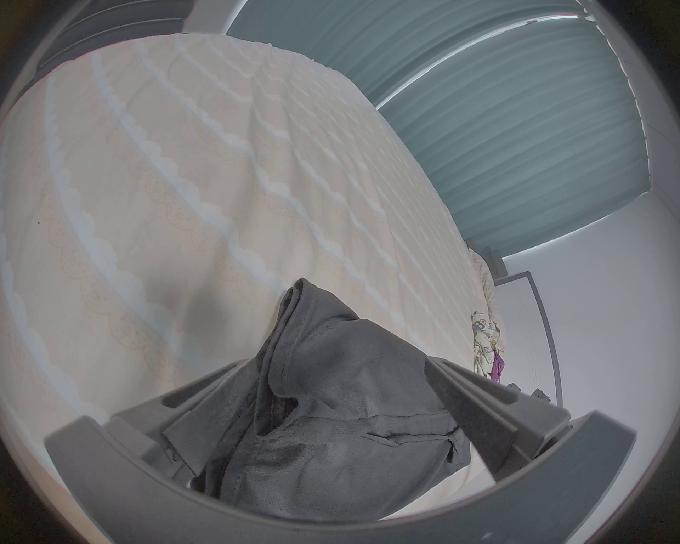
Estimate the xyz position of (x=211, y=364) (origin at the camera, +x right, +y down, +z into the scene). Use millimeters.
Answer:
(-81, 58, 94)

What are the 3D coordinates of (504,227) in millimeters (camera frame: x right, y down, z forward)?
(1606, -429, 1383)

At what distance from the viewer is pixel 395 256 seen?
30.8 centimetres

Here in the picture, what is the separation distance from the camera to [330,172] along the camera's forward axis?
255mm

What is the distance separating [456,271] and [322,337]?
72.0 cm

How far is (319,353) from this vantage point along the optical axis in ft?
0.443

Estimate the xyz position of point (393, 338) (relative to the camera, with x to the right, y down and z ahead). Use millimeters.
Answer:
(62, 76, 199)

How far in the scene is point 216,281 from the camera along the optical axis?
0.370 ft

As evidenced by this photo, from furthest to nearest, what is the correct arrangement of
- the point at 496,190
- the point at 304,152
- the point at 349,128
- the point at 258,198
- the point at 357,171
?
the point at 496,190
the point at 349,128
the point at 357,171
the point at 304,152
the point at 258,198

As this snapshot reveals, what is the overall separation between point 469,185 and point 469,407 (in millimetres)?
1763

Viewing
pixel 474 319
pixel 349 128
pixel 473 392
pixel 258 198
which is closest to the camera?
pixel 473 392

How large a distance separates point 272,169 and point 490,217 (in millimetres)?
1947

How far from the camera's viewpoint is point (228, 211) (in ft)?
0.433

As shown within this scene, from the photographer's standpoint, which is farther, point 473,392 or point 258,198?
point 258,198

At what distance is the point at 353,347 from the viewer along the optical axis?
0.158 m

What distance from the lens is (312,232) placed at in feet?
0.630

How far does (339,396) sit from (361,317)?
0.301 feet

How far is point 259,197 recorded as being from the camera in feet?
0.517

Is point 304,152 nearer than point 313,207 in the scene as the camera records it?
No

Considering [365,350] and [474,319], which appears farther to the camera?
[474,319]

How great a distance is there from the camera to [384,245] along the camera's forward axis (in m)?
0.294

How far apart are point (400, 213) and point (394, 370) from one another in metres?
0.338

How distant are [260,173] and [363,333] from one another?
190 mm
